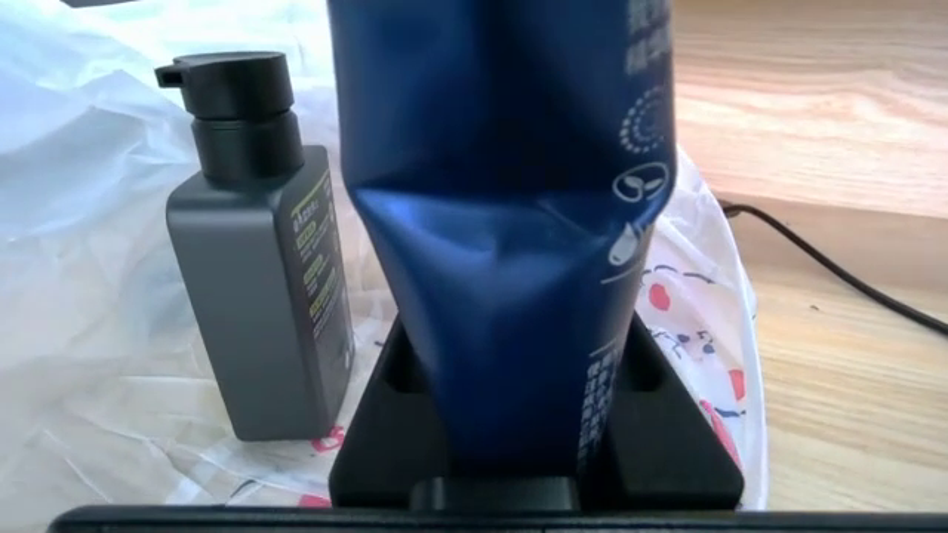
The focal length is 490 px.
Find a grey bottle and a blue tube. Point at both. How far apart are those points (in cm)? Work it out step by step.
Grey bottle: pixel (259, 296), depth ≈ 14.7 cm
Blue tube: pixel (504, 221), depth ≈ 5.2 cm
Offset in the image plane ≈ 6.9 cm
Depth offset = 14.7 - 5.2 = 9.5 cm
Total distance = √(offset in the image plane² + depth offset²) = √(6.9² + 9.5²) = 11.7 cm
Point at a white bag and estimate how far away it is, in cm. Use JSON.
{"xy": [89, 221], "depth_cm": 19.6}
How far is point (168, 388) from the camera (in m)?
0.209
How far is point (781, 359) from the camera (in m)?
0.232
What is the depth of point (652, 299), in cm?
18.9
